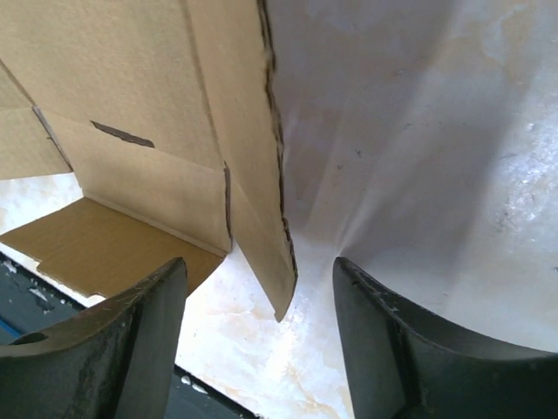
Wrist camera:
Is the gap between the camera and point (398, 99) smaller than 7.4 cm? nope
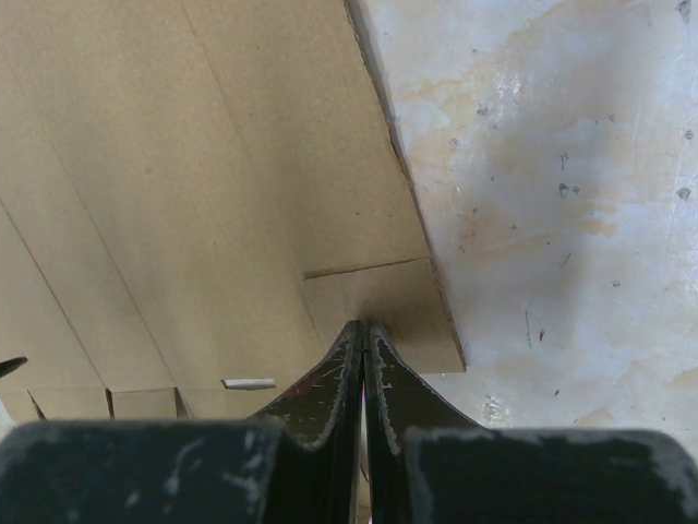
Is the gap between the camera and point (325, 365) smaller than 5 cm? nope
